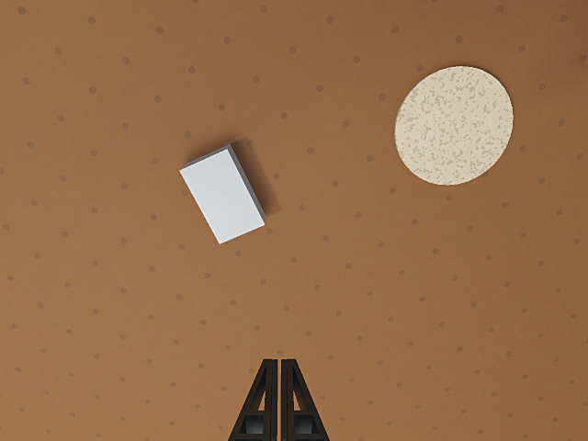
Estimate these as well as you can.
Seen from the wrist camera, the coaster located at <453, 125> sits off the gripper axis vertically, at 49 mm up.
Seen from the wrist camera, the point at <10, 61> sits off the gripper axis vertically, at 96 mm up.
Seen from the wrist camera, the point at <520, 83> sits off the gripper axis vertically, at 80 mm up.
From the fingertips, the distance to the block located at <223, 194> comes to 221 mm.
Aligning the TCP with the coaster located at <453, 125> requires a shift to the right.
The side offset from the fingertips to the point at <85, 274> works out to 170 mm left.
